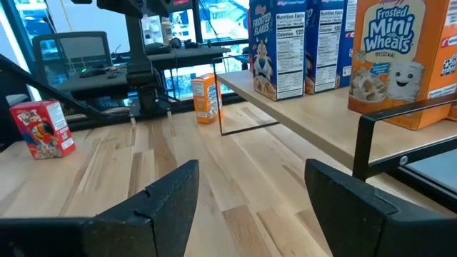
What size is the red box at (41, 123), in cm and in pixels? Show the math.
True size ≈ 12.7 cm
Opposite edges: (33, 102), (54, 157)
Size in pixels = √((54 − 33)² + (157 − 102)²) = 59 px
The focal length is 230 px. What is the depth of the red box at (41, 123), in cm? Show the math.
Distance from the camera = focal length × true size ÷ size in pixels = 230 × 12.7 ÷ 59 = 49.5 cm
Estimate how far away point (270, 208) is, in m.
0.33
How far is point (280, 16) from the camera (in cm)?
25.4
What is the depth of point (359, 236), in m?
0.07
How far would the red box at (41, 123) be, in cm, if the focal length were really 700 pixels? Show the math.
Distance from the camera = focal length × true size ÷ size in pixels = 700 × 12.7 ÷ 59 = 150.7 cm
